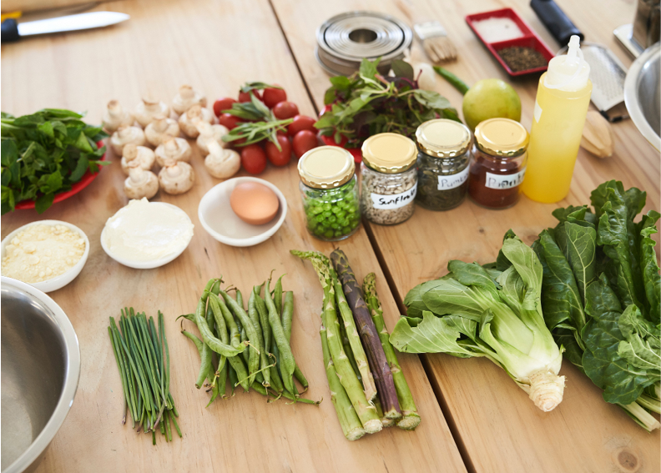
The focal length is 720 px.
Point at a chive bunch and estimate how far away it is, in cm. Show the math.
Position in the image: (144, 371)
Opposite edges: (131, 308), (154, 443)
Apparent size = √((154 − 131)² + (443 − 308)²) = 137 px
Physical size ≈ 14.3 cm
Distance = focal length × physical size / apparent size = 720 × 14.3 / 137 = 75.2 cm
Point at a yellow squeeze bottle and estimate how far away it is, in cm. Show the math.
Position in the image: (557, 126)
Opposite edges: (542, 201), (576, 36)
Apparent size = √((576 − 542)² + (201 − 36)²) = 168 px
Physical size ≈ 19.1 cm
Distance = focal length × physical size / apparent size = 720 × 19.1 / 168 = 81.9 cm
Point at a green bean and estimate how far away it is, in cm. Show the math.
Position in the image: (280, 344)
Opposite edges: (266, 281), (293, 391)
Apparent size = √((293 − 266)² + (391 − 281)²) = 113 px
Physical size ≈ 11.7 cm
Distance = focal length × physical size / apparent size = 720 × 11.7 / 113 = 74.5 cm
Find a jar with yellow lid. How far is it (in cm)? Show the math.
Position in the image: (330, 193)
Opposite edges: (323, 146), (336, 240)
Apparent size = √((336 − 323)² + (240 − 146)²) = 95 px
Physical size ≈ 10.8 cm
Distance = focal length × physical size / apparent size = 720 × 10.8 / 95 = 81.9 cm
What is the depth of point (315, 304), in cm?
81.7
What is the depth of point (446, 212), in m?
0.91
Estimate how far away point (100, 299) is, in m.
0.83
